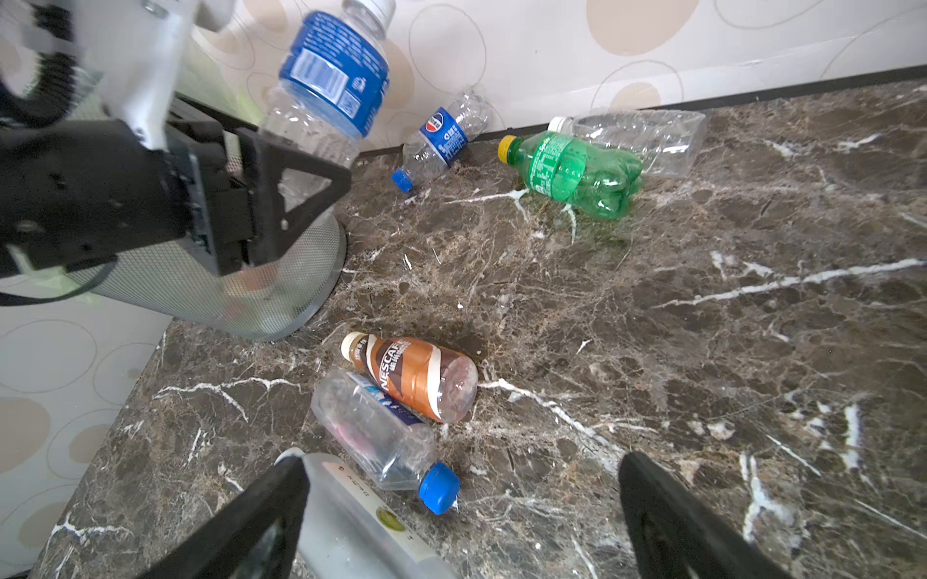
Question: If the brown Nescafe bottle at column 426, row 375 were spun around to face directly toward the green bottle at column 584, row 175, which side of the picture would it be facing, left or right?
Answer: right

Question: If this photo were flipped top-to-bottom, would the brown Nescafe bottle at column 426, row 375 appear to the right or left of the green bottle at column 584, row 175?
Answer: left

